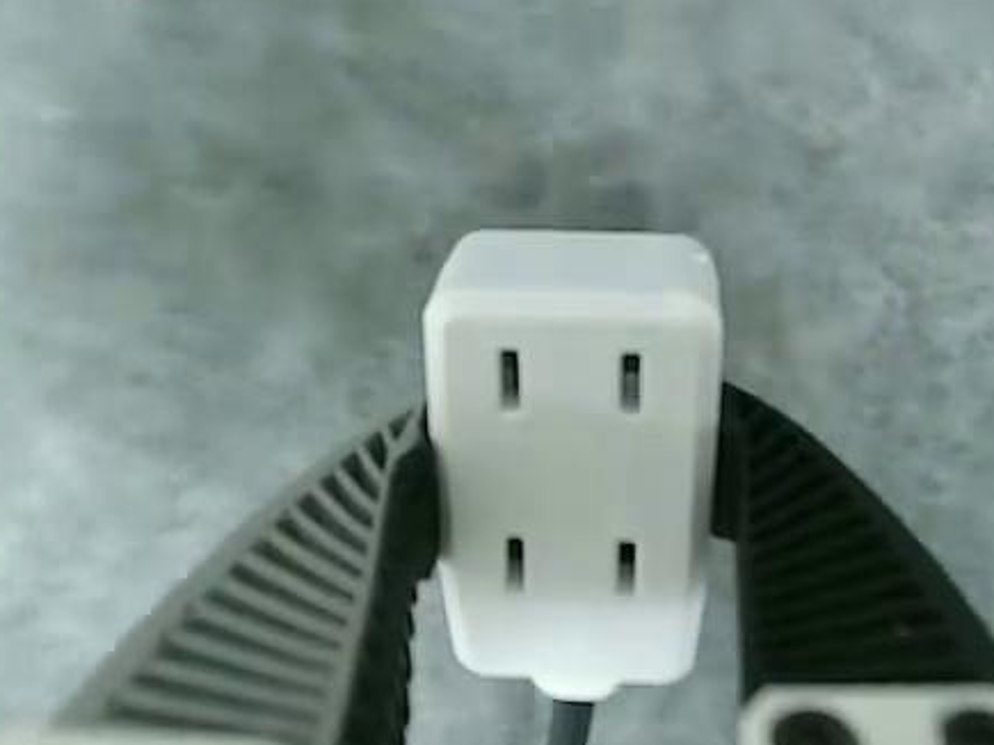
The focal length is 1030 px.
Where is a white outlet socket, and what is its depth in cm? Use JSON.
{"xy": [574, 330], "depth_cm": 10.6}
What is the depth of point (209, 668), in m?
0.083
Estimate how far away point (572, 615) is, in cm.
11.9
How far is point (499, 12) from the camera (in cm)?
13.0
